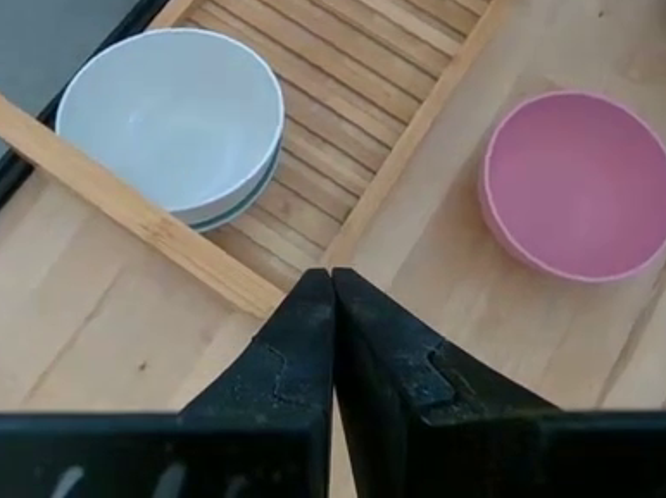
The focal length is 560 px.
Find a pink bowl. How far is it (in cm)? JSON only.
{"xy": [578, 171], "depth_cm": 47.5}
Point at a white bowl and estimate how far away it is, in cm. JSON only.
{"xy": [171, 107], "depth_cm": 42.1}
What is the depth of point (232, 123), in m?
0.42
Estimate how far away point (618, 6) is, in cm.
53.9
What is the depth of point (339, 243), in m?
0.45
